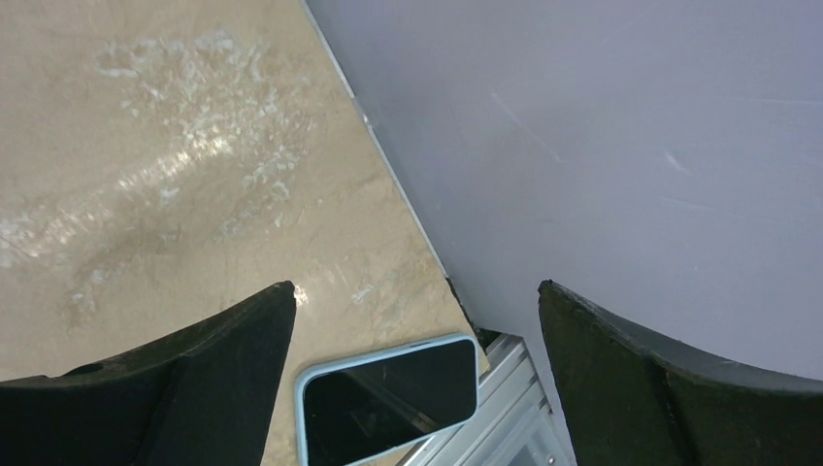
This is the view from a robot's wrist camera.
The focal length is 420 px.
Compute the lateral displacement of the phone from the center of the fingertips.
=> 2.5 cm left.
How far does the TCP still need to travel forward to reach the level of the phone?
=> Around 4.3 cm.
